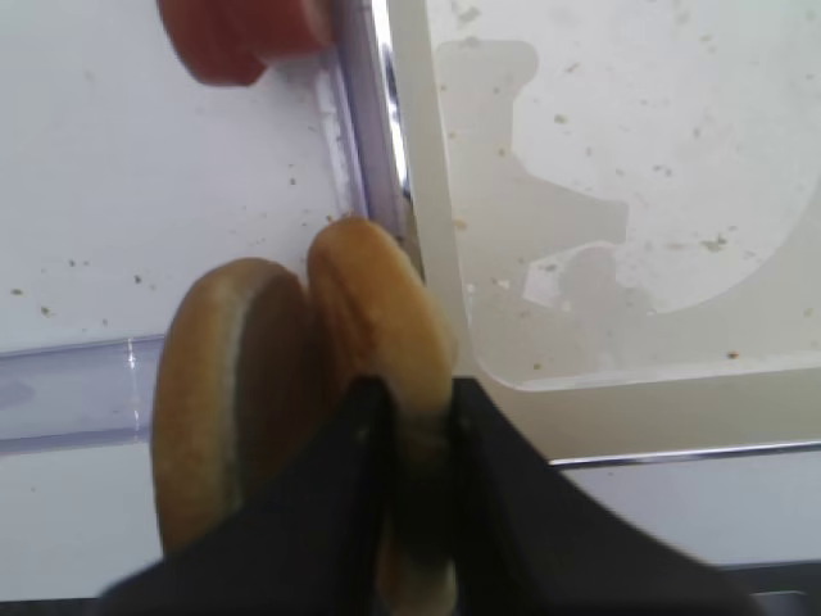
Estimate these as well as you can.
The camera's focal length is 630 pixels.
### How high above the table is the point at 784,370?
0.0 inches

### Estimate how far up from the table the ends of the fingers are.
2.6 inches

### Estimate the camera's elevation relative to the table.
6.8 inches

